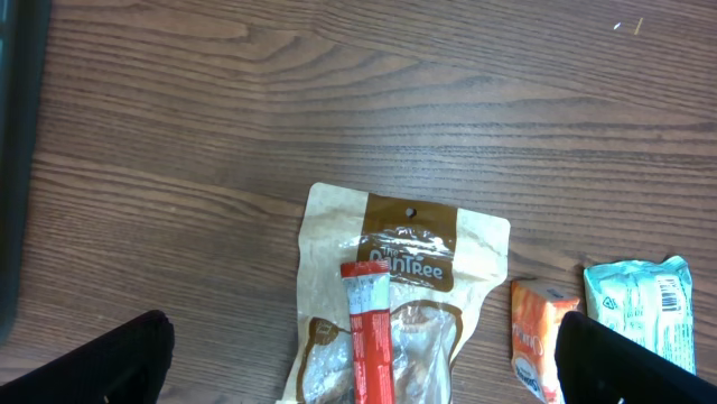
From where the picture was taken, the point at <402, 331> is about 262 mm away.
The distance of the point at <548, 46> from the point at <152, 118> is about 305 mm.
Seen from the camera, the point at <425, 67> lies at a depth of 274 mm.
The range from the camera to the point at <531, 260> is 284 mm.
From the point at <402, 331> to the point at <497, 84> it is 198 mm.
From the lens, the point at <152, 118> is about 272 mm away.
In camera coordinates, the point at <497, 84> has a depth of 276 mm.
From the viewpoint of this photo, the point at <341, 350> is 262 mm away.
